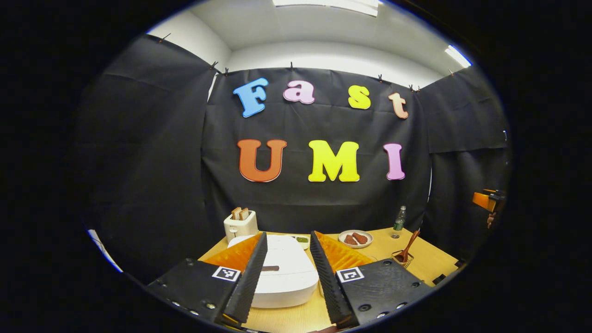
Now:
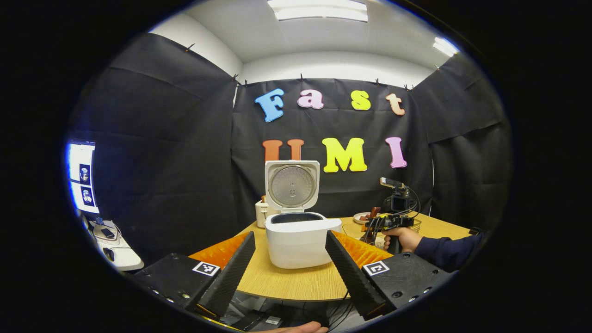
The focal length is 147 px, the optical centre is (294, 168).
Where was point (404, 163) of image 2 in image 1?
[402, 175]
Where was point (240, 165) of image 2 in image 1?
[211, 168]
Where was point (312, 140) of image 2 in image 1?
[297, 141]
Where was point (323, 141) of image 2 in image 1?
[311, 144]
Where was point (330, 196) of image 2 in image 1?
[314, 209]
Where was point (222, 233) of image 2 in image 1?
[195, 244]
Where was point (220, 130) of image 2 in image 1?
[190, 127]
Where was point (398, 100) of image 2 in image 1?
[402, 101]
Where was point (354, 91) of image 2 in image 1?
[353, 86]
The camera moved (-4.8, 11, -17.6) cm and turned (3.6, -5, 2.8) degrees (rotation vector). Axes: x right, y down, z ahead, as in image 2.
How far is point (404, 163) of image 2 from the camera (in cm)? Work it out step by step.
Match in image 1: (402, 175)
Lens distortion: too large to triangulate
Depth by eye ≈ 98.7 cm
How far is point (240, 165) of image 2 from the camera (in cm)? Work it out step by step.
Match in image 1: (211, 168)
Lens distortion: too large to triangulate
Depth by eye ≈ 107.9 cm
